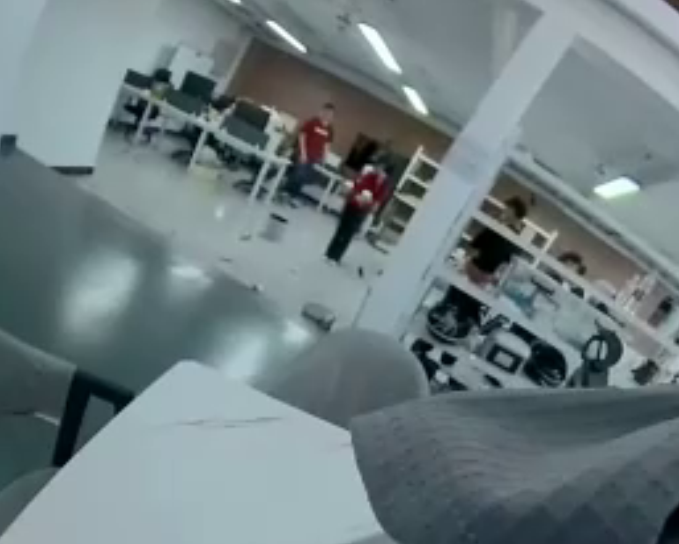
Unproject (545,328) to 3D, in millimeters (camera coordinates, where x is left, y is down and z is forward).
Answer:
(-1280, 326, 2298)

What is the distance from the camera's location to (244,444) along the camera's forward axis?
53.4 cm

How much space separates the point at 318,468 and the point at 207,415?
17.0 centimetres

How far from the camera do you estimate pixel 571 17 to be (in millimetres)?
2027

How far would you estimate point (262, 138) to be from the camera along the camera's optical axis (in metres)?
5.891

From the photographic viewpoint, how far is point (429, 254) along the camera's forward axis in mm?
2455

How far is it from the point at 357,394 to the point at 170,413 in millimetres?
495

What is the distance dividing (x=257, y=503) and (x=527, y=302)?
7.441ft

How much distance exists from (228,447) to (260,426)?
7.0cm

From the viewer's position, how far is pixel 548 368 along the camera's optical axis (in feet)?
8.100

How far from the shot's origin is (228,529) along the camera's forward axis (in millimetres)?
398

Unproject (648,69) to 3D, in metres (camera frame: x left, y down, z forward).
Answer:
(-1.651, -1.351, 1.880)

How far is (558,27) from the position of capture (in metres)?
2.061

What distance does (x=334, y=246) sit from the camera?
547.3 cm

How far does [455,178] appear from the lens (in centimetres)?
235.0

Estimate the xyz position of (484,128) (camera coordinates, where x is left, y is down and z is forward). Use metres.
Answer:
(-0.777, -0.873, 2.265)
